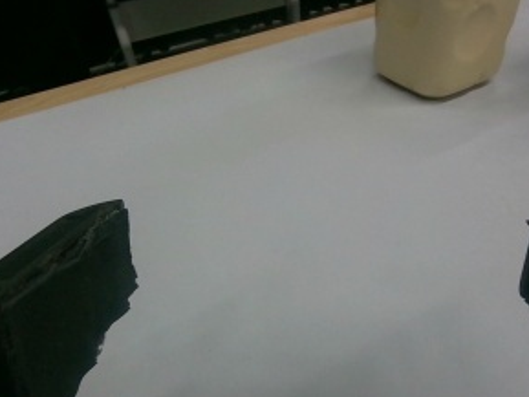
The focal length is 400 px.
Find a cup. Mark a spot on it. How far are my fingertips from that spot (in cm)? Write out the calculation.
Where the fingertips would meet: pixel (323, 229), depth ≈ 11.4 cm
Cup: pixel (443, 33), depth ≈ 27.1 cm
Forward = object depth − fingertip depth = 27.1 − 11.4 = 15.7 cm
Right of the fingertips ≈ 9.6 cm
Down from the fingertips ≈ -12.4 cm
Straight-line distance = √(forward² + right² + down²) = √(15.7² + 9.6² + (-12.4)²) = 22.2 cm
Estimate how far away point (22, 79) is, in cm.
158.9
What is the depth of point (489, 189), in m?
0.231
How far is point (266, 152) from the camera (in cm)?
27.3
